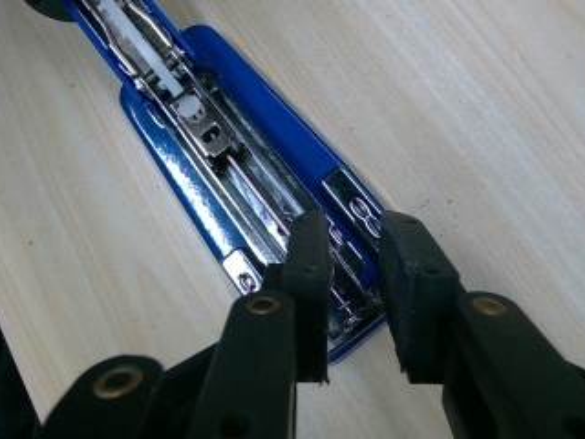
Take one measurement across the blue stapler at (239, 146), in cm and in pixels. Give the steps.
Real size ≈ 5.1 cm
Opposite edges: (179, 198), (286, 107)
Apparent size = √((286 - 179)² + (198 - 107)²) = 140 px
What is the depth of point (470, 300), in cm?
7.4
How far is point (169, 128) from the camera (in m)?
0.138
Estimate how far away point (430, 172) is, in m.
0.143
